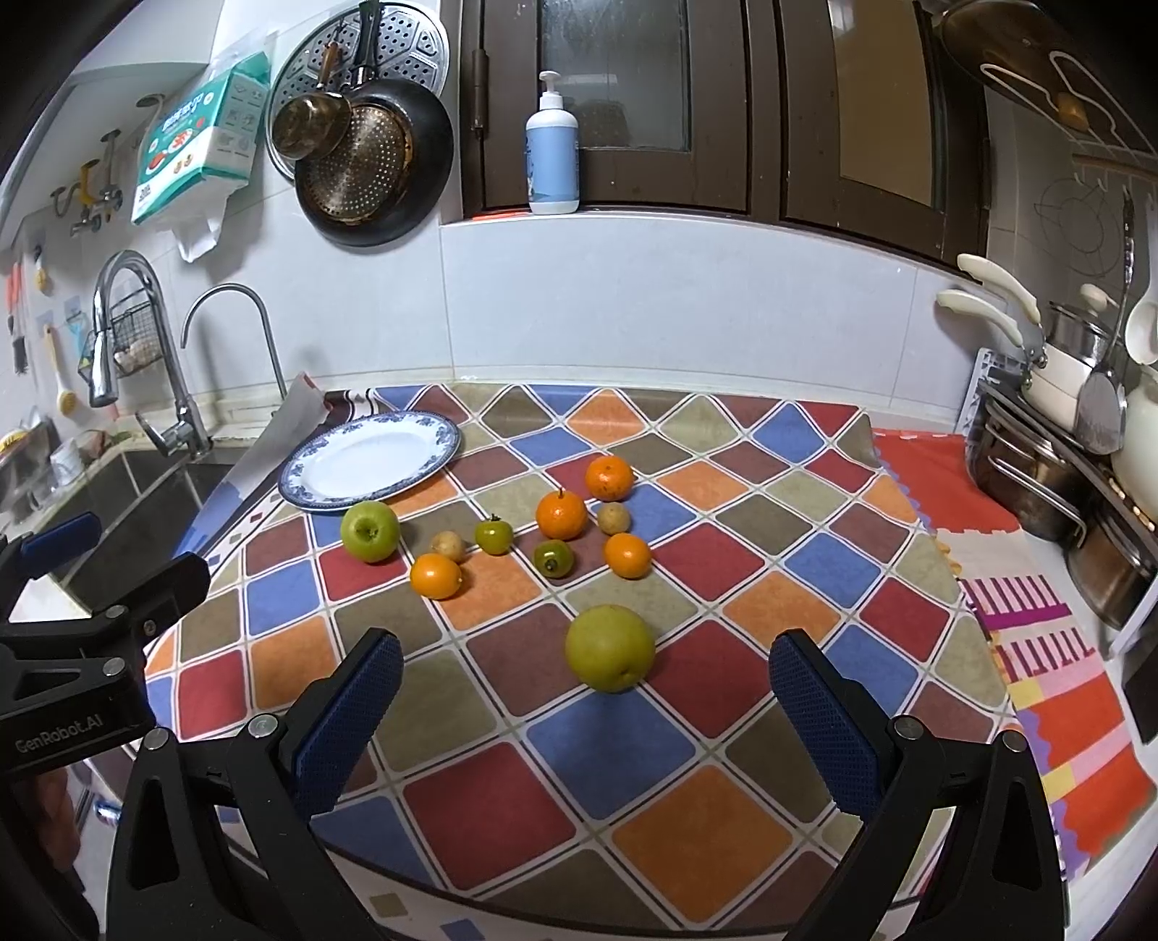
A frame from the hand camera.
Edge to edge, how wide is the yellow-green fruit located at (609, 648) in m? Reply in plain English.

The width of the yellow-green fruit located at (609, 648) is 0.047 m.

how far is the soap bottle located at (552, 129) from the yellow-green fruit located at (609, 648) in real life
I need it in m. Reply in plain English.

Between the yellow-green fruit located at (609, 648) and the soap bottle located at (552, 129), the distance is 0.511 m.

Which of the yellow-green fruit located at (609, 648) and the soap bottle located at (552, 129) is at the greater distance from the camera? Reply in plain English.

Depth comparison of the yellow-green fruit located at (609, 648) and the soap bottle located at (552, 129): the farther is the soap bottle.

